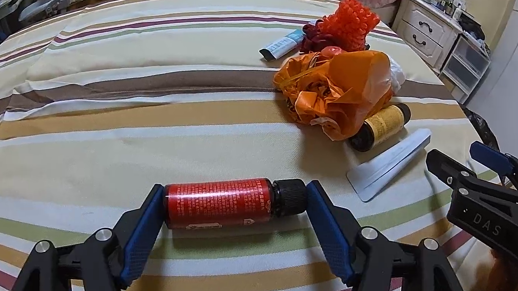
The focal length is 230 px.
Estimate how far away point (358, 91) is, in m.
0.120
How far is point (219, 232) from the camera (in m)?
0.113
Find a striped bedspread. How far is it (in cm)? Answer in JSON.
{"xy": [100, 104], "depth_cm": 16.6}
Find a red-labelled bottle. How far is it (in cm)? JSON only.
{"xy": [206, 204], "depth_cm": 10.3}
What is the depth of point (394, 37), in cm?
29.1
